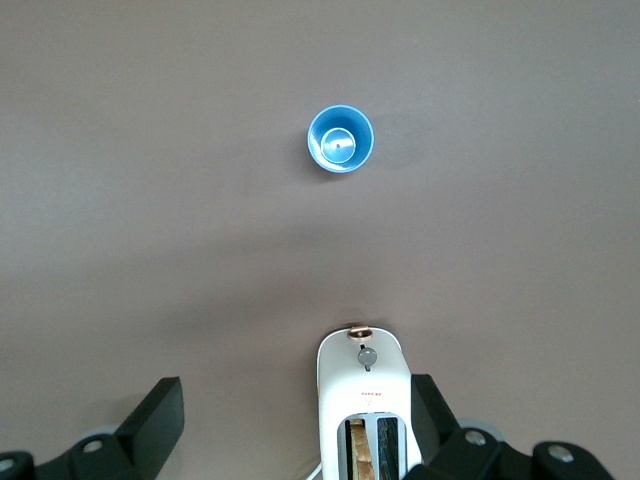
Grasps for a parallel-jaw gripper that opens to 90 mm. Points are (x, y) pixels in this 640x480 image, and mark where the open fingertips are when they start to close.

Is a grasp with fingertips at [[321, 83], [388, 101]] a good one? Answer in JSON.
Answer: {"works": false, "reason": "misses"}

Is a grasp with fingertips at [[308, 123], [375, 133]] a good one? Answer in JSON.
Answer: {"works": true}

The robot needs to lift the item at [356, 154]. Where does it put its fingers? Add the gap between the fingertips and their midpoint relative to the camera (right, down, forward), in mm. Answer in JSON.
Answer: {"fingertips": [[343, 176], [359, 108]], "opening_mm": 90, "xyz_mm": [38, -128, 504]}

